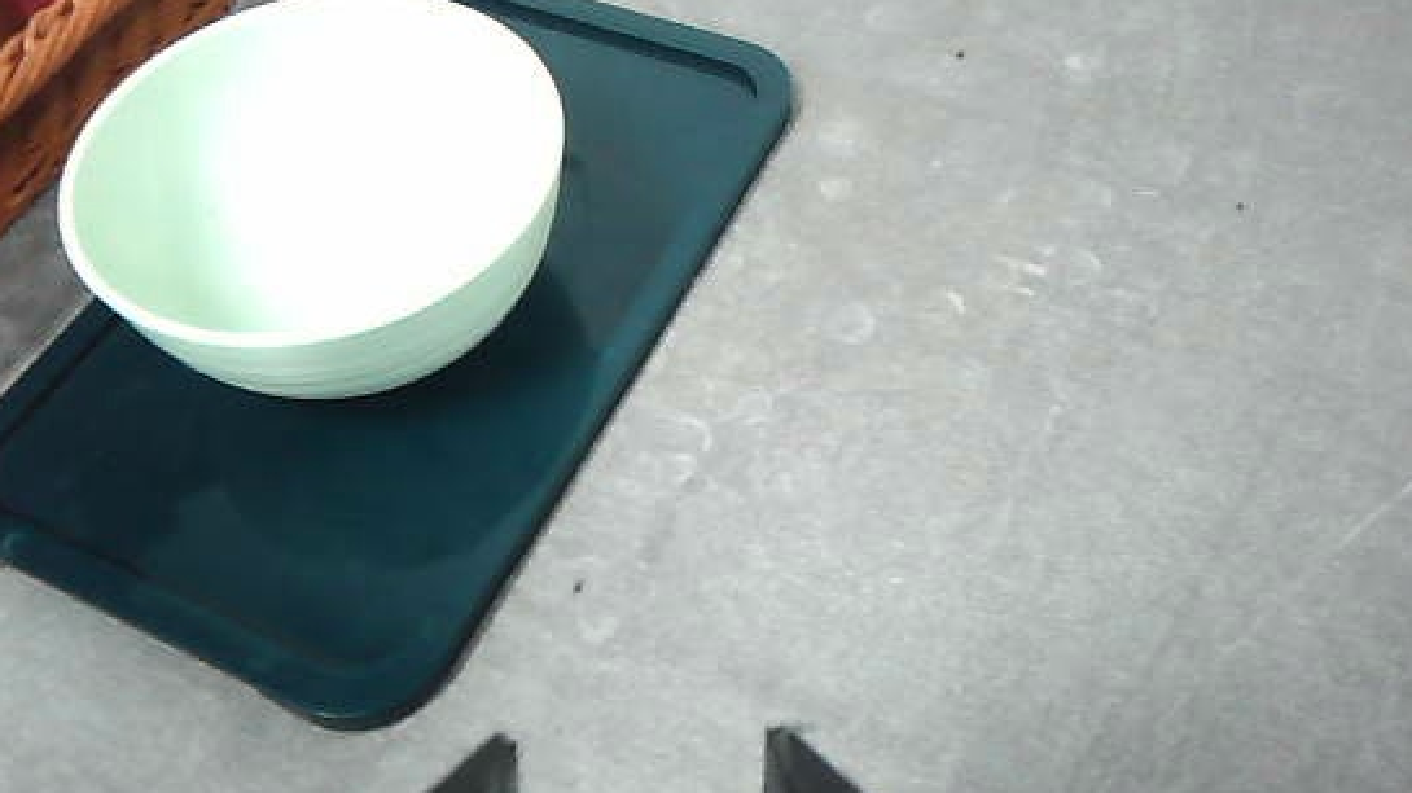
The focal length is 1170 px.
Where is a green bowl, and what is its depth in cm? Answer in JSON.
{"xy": [312, 195], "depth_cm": 36.2}
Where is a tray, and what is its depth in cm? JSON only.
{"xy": [317, 545], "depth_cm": 31.5}
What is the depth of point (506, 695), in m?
0.295
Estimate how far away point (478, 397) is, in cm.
33.9
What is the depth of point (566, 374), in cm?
34.2
